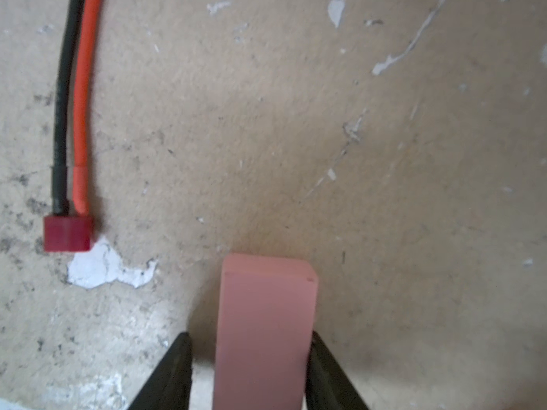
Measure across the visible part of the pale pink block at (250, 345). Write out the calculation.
Physical size ≈ 2.8 cm
Opposite edges: (216, 343), (308, 351)
Size in the image = √((308 − 216)² + (351 − 343)²) = 92 px
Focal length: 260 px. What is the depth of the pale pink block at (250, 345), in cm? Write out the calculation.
Distance = focal length × physical size ÷ size in the image = 260 × 2.8 ÷ 92 = 7.9 cm
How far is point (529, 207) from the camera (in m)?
0.093
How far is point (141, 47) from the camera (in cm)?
8.4
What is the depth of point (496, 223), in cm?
9.3
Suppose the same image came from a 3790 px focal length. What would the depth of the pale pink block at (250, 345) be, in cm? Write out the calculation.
Distance = focal length × physical size ÷ size in the image = 3790 × 2.8 ÷ 92 = 115.3 cm
